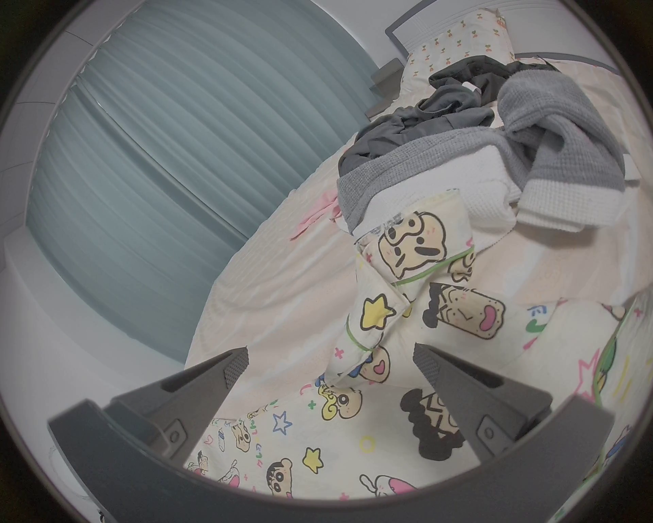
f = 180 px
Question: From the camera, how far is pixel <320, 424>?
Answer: 4.4 in

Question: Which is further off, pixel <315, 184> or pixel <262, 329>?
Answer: pixel <315, 184>

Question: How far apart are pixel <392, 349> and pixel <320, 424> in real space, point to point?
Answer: 3.4 in

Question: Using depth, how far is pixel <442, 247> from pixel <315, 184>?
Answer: 24.0 in

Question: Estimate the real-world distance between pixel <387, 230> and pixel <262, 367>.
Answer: 8.9 in

